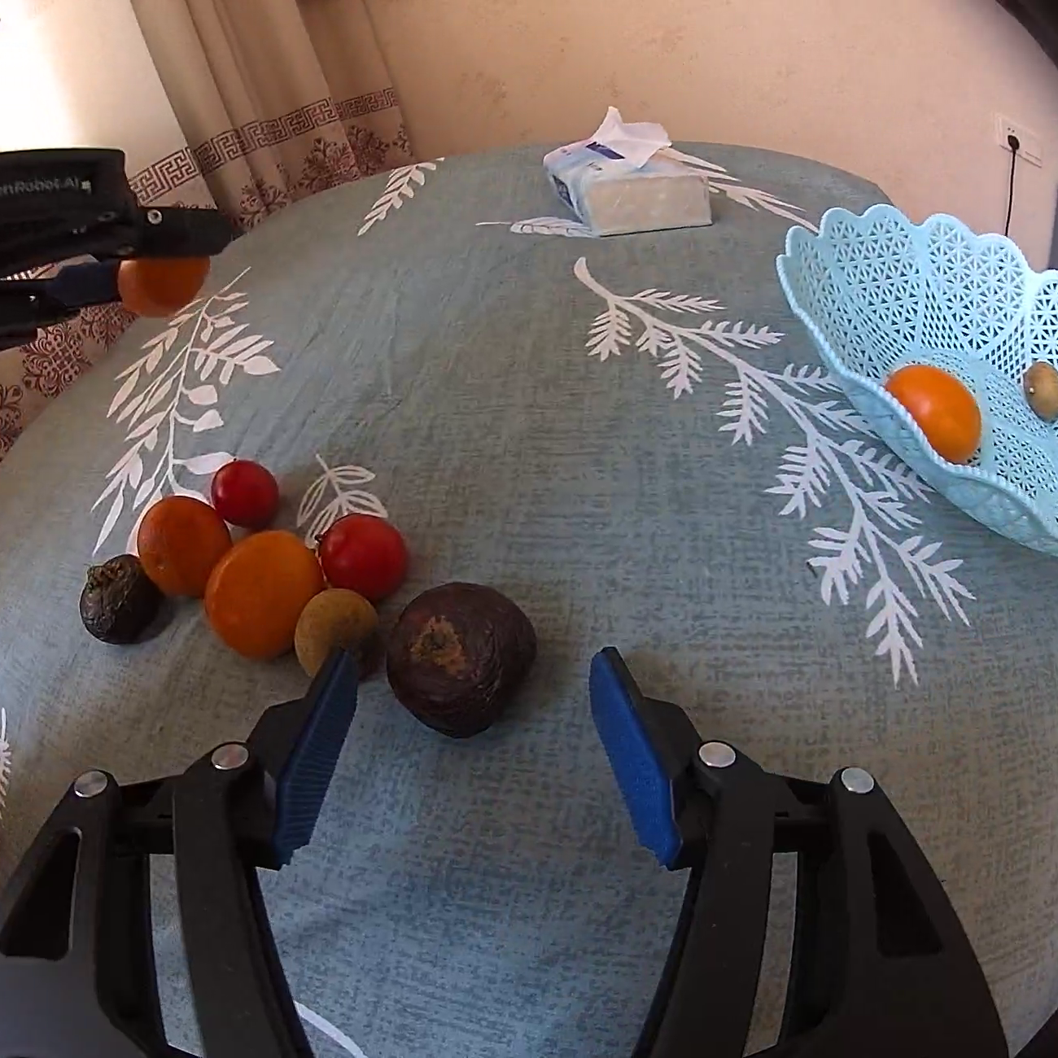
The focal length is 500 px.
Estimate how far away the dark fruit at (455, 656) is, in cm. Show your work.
True size: about 3.7 cm
Edge pixels: (418, 718), (497, 591)
Apparent size = sqrt((497 - 418)^2 + (718 - 591)^2) = 150 px
Depth = focal length * true size / apparent size = 500 * 3.7 / 150 = 12.3 cm
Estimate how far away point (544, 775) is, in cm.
11.2
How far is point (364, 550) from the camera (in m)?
0.15
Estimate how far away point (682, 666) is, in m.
0.12
